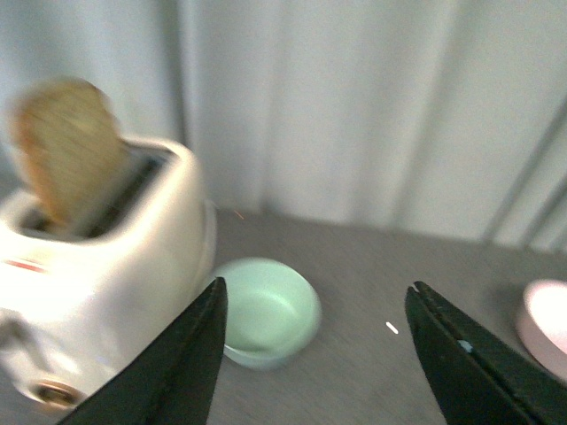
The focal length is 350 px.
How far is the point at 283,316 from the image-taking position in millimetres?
407

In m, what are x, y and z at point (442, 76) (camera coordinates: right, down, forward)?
(0.186, -0.164, 0.409)

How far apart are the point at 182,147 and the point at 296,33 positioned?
183 mm

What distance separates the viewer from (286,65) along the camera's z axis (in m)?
0.42

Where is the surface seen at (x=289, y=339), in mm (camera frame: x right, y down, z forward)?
(7, 131, 378)

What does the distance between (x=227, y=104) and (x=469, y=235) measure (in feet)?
1.34

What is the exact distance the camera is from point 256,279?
0.42 m

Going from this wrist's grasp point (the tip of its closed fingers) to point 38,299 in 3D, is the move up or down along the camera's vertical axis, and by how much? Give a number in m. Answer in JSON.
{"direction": "down", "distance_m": 0.029}

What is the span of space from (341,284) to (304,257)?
0.07 m

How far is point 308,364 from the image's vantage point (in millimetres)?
369

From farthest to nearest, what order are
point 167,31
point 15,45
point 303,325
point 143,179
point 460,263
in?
1. point 460,263
2. point 15,45
3. point 167,31
4. point 303,325
5. point 143,179

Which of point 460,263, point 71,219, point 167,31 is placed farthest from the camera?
point 460,263

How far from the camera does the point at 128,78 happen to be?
42.4 centimetres

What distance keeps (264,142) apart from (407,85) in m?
0.20

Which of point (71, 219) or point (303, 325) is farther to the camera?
point (303, 325)

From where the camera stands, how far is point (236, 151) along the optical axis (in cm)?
49.9

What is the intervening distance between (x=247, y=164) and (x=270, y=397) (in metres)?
0.31

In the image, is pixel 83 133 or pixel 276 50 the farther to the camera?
pixel 276 50

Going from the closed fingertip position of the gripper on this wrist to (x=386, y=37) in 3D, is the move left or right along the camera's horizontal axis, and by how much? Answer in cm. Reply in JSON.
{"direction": "right", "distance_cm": 10.6}

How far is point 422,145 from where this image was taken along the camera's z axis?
1.529 feet

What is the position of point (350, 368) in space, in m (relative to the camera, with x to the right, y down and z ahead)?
(0.071, 0.160, 0.371)

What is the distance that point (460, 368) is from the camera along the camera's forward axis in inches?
2.91

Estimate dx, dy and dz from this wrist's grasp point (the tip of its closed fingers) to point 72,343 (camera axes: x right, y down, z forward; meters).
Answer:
(-0.148, 0.061, 0.129)

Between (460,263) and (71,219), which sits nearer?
(71,219)

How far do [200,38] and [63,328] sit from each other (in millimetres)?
322

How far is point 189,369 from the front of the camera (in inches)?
2.70

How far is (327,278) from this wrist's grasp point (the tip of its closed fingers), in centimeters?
37.9
